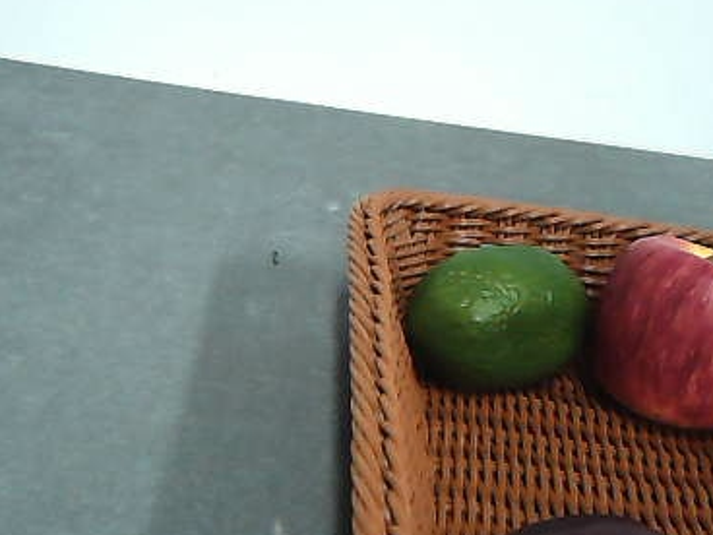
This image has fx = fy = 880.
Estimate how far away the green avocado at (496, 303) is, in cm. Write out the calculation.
True size ≈ 5.9 cm
Edges: (491, 244), (504, 391)
Apparent size = √((504 - 491)² + (391 - 244)²) = 148 px
Depth = focal length × true size / apparent size = 880 × 5.9 / 148 = 35.1 cm
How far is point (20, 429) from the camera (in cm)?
32.7
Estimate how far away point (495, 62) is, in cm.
70.0
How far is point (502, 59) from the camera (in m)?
0.70
